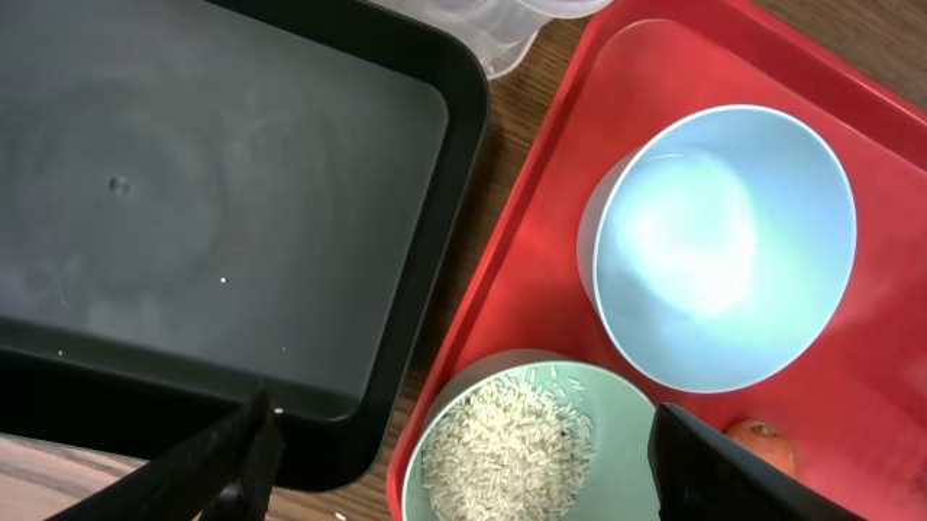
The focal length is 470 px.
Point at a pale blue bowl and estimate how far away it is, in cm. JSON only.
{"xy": [726, 248], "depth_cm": 24.2}
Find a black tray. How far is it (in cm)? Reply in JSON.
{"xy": [217, 188], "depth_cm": 20.4}
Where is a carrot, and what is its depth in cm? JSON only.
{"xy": [762, 443], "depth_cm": 24.3}
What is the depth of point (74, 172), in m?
0.195
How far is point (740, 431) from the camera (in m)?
0.253
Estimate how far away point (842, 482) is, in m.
0.284
